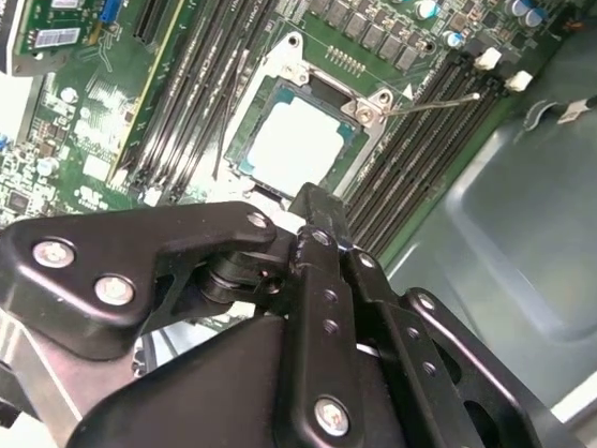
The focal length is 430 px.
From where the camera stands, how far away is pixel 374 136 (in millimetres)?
240

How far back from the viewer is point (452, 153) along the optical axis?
244mm

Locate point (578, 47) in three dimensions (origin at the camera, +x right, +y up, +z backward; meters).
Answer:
(0.136, 0.086, -0.210)

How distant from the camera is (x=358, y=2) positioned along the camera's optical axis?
0.211 meters

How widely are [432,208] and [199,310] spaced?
0.191 metres

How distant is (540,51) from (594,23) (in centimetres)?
2.4

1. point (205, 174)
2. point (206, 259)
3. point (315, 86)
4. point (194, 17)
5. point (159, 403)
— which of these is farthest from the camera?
point (205, 174)

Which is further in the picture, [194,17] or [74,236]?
[194,17]

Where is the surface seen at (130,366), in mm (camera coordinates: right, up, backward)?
(-28, -23, -68)

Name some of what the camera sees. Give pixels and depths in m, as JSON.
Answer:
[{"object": "cpu", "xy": [294, 150], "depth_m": 0.235}]

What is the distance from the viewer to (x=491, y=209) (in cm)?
21.7

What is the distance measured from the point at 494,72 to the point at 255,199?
0.142 m

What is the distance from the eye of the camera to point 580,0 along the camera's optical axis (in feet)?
0.701

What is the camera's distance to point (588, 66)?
19.7 centimetres

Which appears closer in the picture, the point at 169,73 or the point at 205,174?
the point at 169,73

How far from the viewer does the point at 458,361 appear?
0.106 metres

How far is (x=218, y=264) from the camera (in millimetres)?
107

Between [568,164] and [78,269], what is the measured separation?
0.194m
